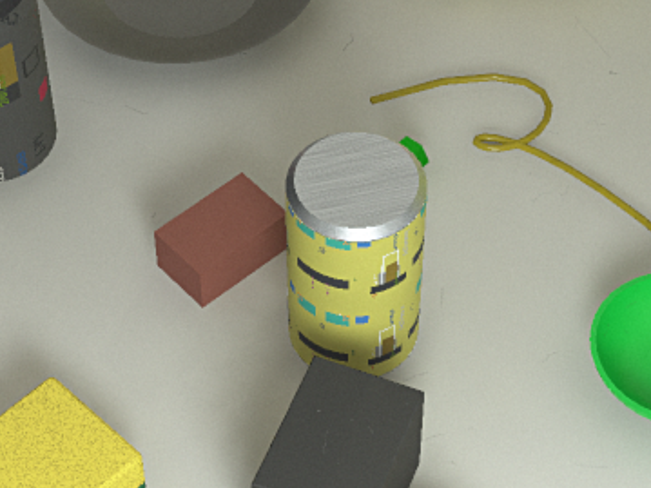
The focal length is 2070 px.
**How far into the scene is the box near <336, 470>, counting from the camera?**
Estimated at 92.9 cm.

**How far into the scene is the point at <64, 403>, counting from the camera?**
Estimated at 99.2 cm.

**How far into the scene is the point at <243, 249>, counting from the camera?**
Estimated at 105.6 cm.

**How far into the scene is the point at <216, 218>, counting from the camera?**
Estimated at 106.3 cm.

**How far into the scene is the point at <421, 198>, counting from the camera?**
Estimated at 95.4 cm.

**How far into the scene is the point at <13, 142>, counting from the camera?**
Estimated at 108.7 cm.

